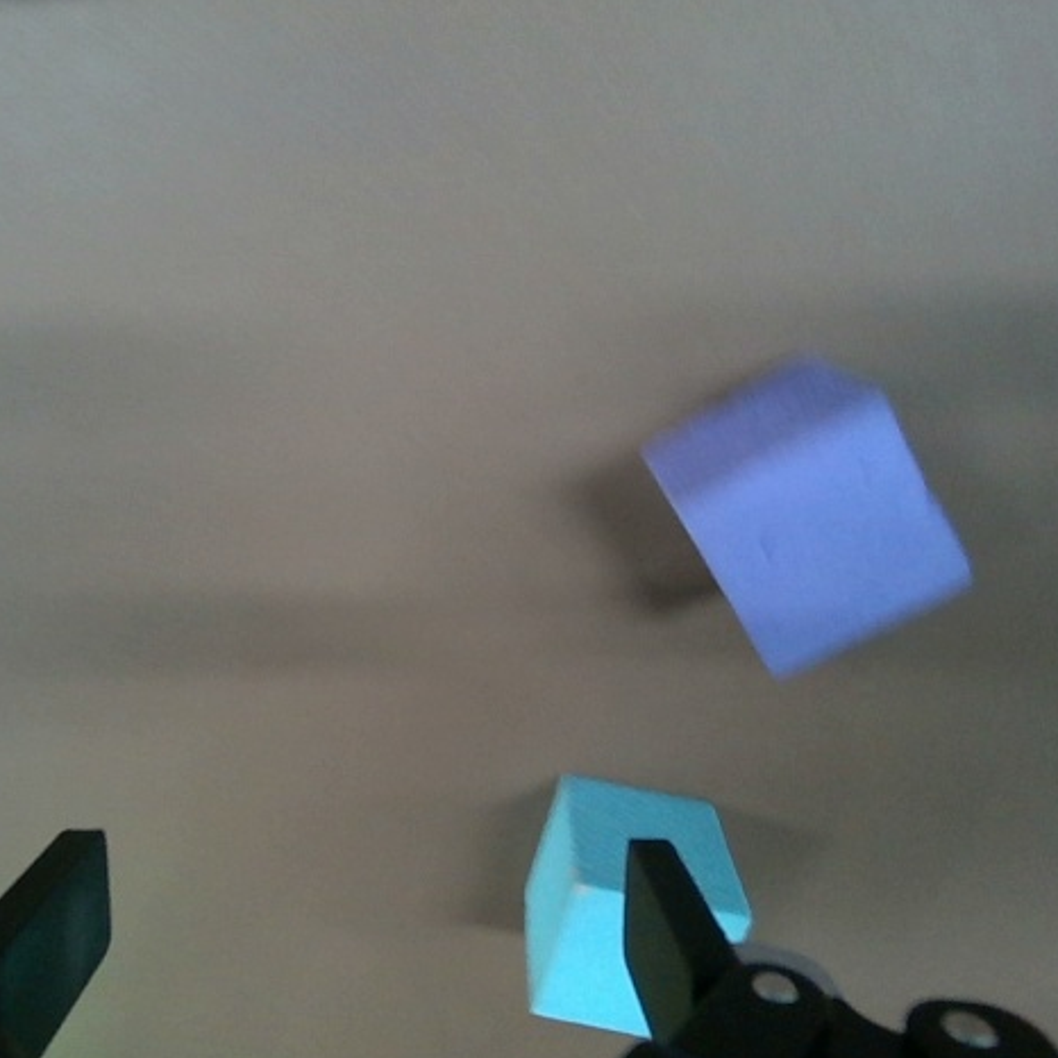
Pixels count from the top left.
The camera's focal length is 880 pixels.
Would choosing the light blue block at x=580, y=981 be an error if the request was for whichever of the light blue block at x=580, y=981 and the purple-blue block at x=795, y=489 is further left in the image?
no
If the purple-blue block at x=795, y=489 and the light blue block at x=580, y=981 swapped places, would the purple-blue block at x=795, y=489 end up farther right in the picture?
no
